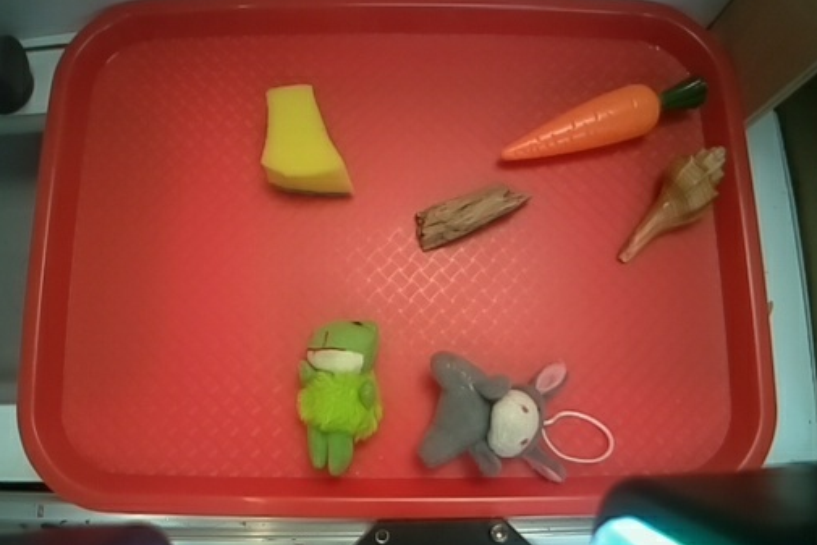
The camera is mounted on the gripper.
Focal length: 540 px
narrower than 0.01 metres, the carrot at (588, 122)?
no
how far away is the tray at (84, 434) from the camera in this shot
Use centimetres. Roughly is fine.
29 centimetres or so.
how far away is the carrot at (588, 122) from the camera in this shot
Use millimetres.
Around 294 millimetres.
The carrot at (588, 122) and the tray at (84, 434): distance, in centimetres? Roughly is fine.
Estimated: 33 centimetres.
